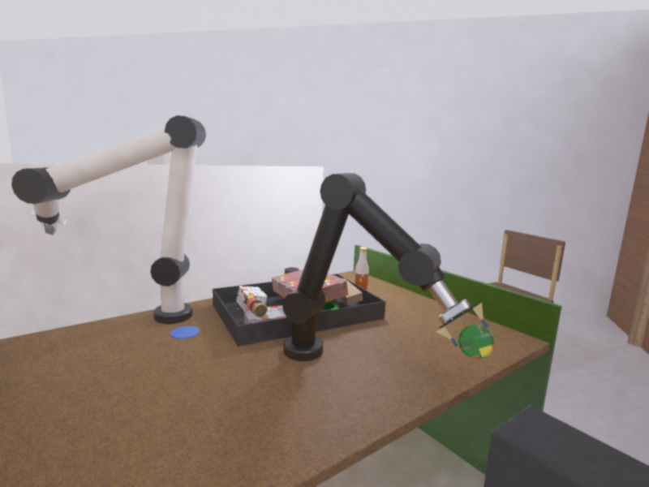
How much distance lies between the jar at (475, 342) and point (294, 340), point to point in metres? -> 0.56 m
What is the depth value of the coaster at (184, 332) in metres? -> 1.41 m
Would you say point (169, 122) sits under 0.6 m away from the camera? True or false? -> false
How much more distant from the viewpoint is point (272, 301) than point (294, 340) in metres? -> 0.46 m
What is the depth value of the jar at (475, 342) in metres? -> 0.99 m
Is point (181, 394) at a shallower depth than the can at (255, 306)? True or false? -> true
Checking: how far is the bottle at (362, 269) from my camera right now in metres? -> 1.78 m
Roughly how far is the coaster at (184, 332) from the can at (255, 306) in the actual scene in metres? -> 0.27 m
